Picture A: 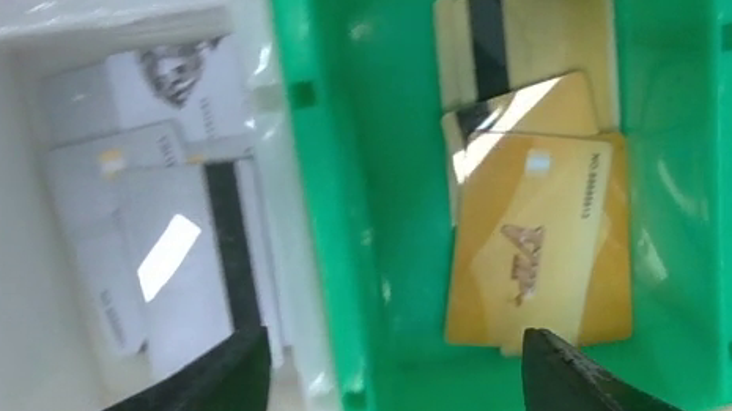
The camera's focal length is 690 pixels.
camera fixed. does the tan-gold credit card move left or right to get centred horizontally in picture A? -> left
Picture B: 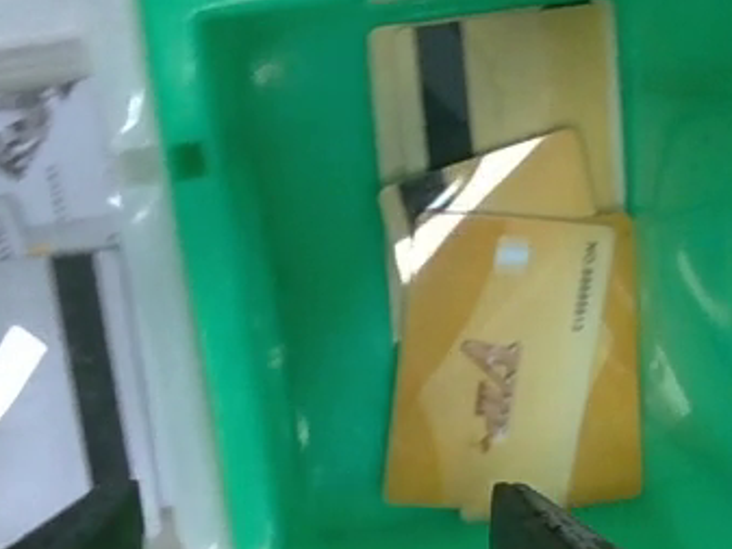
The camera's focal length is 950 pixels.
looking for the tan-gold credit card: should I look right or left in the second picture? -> right
